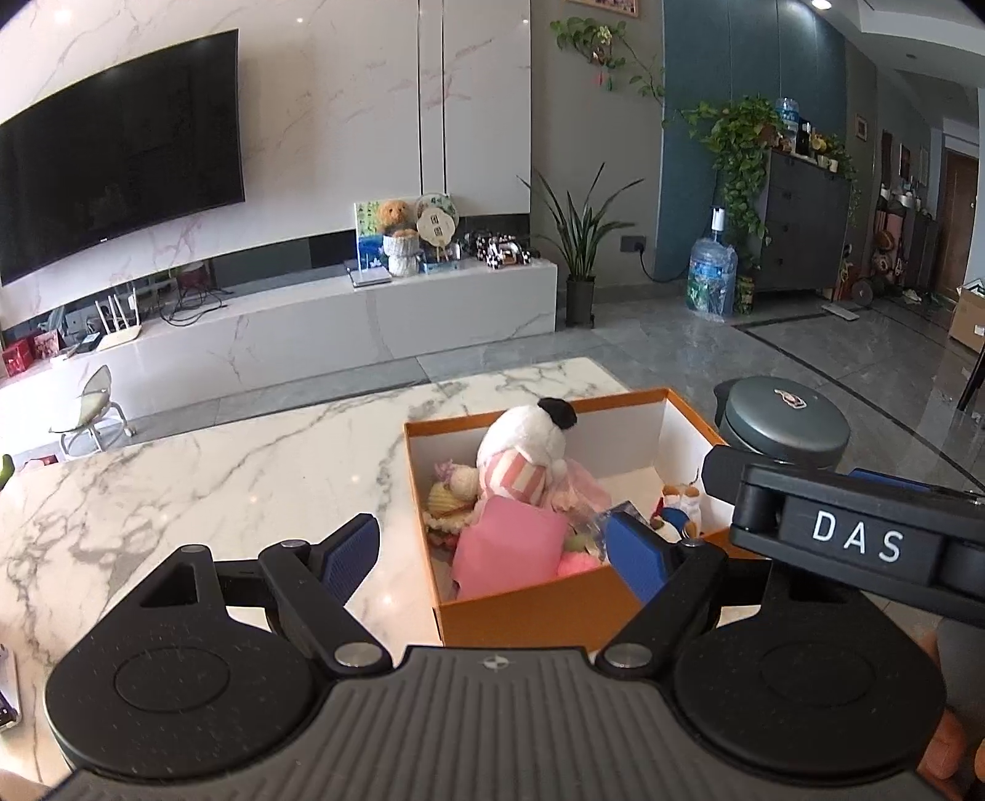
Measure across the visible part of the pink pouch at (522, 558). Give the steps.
Actual span ≈ 7.7 cm
Opposite edges: (458, 542), (558, 567)
Span in the image = √((558 − 458)² + (567 − 542)²) = 103 px
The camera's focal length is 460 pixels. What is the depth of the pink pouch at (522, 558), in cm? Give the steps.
Distance = focal length × actual span / span in the image = 460 × 7.7 / 103 = 34.4 cm
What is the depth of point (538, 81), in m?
1.609
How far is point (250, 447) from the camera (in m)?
0.581
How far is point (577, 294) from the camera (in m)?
1.918
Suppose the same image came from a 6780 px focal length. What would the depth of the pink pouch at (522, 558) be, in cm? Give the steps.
Distance = focal length × actual span / span in the image = 6780 × 7.7 / 103 = 506.9 cm
